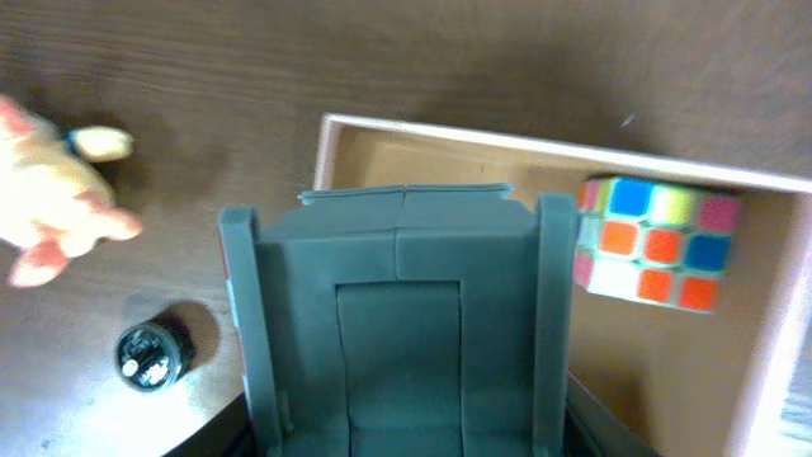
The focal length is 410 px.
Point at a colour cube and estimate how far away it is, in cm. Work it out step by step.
Position in the image: (655, 232)
Opposite edges: (643, 301), (663, 183)
Size in the image = √((663 - 643)² + (301 - 183)²) = 120 px
Physical size ≈ 5.6 cm
Depth = focal length × physical size / size in the image = 410 × 5.6 / 120 = 19.1 cm
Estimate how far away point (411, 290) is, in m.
0.06
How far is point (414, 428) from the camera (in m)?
0.07
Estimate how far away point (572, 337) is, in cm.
25.9
